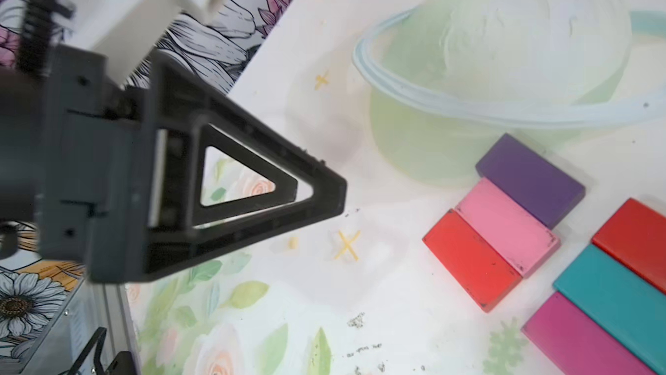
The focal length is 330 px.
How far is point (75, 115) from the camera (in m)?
0.11
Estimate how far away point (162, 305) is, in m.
0.39
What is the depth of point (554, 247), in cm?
18.7
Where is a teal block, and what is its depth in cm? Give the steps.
Location: (663, 334)
Edges: (613, 335), (653, 286)
Size in pixels = sqrt((653 - 613)^2 + (335 - 286)^2) = 63 px
Physical size ≈ 2.9 cm
Distance = focal length * physical size / size in pixels = 330 * 2.9 / 63 = 15.2 cm
